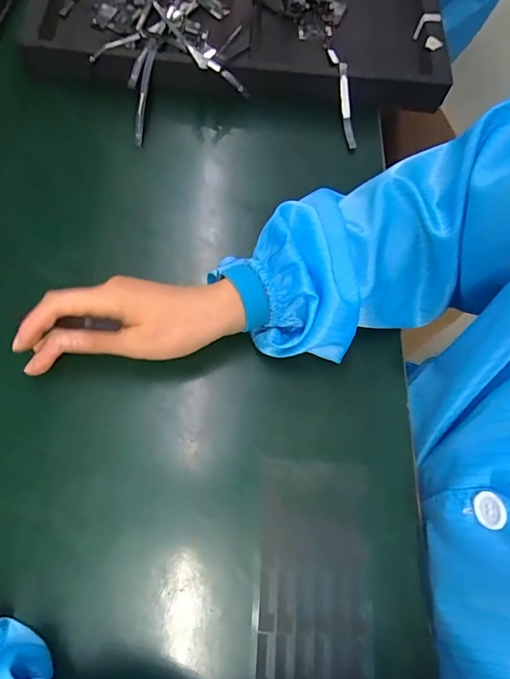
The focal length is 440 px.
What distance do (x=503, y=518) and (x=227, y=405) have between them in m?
0.206

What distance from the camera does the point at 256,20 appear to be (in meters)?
0.481

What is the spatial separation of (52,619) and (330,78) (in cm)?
51.8

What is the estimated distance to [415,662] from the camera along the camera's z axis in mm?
298

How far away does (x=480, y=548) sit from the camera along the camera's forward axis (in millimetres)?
249

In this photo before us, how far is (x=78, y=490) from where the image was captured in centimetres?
32.2

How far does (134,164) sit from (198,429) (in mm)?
264

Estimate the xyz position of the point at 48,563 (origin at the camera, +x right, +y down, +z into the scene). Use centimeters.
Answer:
(-14.5, 15.6, 29.7)

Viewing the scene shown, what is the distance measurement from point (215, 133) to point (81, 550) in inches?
15.20

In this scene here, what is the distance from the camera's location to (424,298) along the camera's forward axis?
14.56 inches

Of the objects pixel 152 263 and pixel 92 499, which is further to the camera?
pixel 152 263

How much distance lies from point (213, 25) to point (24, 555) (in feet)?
1.787

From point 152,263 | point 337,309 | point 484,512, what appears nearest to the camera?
point 484,512

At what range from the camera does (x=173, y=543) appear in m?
0.320

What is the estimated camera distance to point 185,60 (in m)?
0.432

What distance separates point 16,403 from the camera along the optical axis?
1.068 ft

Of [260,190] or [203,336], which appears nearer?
[203,336]

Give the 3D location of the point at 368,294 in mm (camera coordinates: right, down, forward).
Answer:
(86, -34, 342)

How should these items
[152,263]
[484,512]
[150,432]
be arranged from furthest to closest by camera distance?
1. [152,263]
2. [150,432]
3. [484,512]

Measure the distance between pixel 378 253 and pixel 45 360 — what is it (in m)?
0.263

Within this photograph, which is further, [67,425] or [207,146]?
[207,146]

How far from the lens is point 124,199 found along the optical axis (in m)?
0.414

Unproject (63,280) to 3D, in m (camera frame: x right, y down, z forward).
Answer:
(-0.169, -0.051, 0.377)
